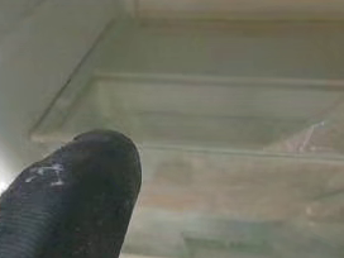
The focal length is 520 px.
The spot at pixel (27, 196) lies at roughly 7.4 cm from the camera.
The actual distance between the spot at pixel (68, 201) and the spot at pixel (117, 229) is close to 2.0 cm.
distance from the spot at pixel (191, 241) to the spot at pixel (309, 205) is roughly 18.7 cm
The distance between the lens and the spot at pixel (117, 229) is 9.2 cm.
